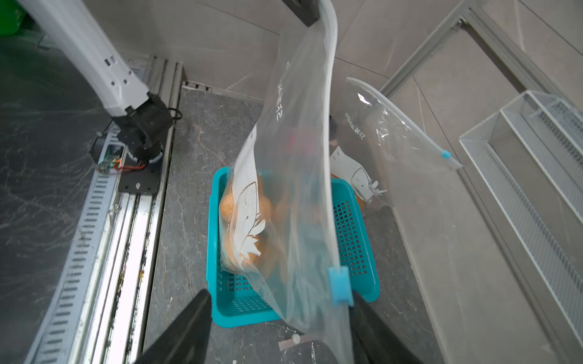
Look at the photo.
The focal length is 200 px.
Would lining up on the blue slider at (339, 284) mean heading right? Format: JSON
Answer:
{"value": true}
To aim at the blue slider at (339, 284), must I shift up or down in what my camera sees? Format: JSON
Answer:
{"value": "up"}
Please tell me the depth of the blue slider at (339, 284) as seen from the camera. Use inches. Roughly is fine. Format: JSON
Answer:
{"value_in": 3}
